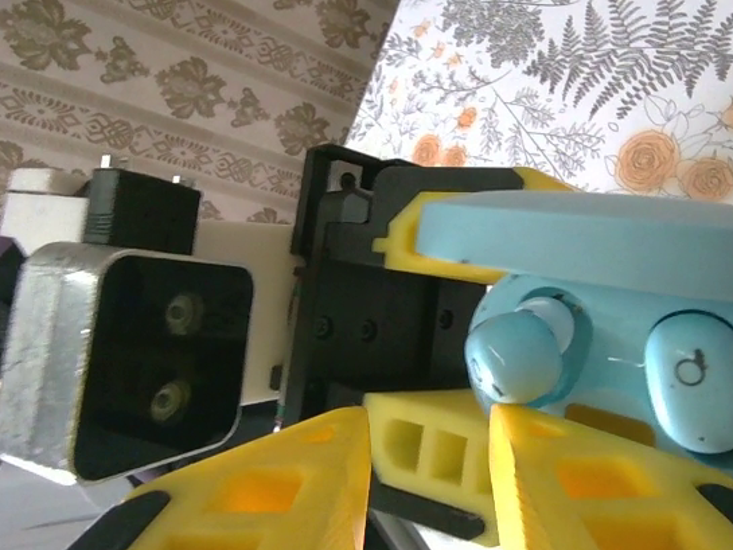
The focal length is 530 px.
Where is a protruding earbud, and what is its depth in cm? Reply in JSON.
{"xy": [517, 357], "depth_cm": 8.9}
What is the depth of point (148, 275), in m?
0.095
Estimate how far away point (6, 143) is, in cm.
49.3
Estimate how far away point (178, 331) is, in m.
0.101
